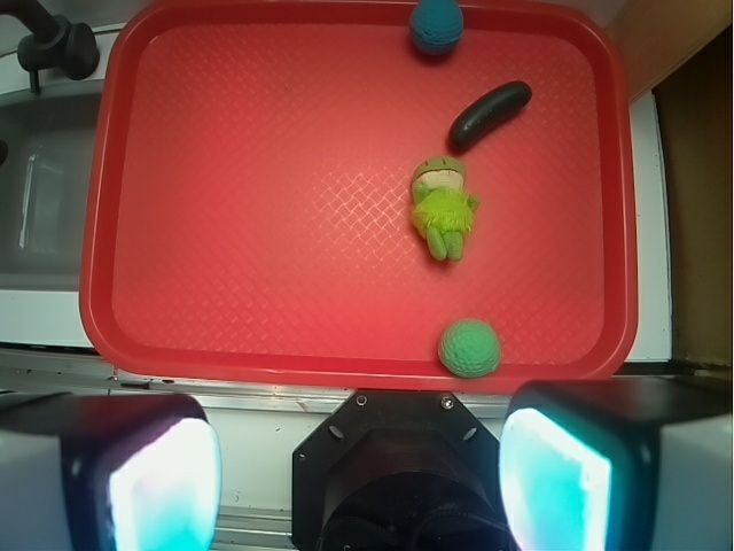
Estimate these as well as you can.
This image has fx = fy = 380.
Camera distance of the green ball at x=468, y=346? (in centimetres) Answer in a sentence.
Along the camera's viewing axis, the green ball at x=468, y=346 is 24.8 centimetres out.

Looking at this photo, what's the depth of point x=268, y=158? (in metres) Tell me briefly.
Along the camera's viewing axis, point x=268, y=158 is 0.295 metres out.

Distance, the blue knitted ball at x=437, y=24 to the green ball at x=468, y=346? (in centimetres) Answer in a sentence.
As the crow flies, the blue knitted ball at x=437, y=24 to the green ball at x=468, y=346 is 23.6 centimetres.

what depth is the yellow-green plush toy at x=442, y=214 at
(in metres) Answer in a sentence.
The distance from the camera to the yellow-green plush toy at x=442, y=214 is 0.253 metres.

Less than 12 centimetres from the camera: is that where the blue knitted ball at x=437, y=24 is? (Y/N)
N.

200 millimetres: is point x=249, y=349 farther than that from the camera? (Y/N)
Y.

